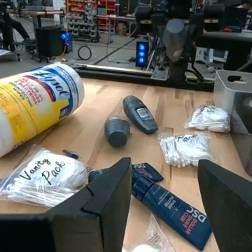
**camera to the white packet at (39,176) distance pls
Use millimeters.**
It's 282 millimeters away.

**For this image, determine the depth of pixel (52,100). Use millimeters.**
Depth: 399 millimeters.

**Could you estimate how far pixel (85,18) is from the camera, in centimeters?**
Looks like 379.6 centimeters.

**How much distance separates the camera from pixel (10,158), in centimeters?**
36.6 centimeters from the camera.

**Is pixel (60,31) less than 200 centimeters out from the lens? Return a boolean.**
false

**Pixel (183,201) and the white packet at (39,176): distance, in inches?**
Just about 7.0 inches.

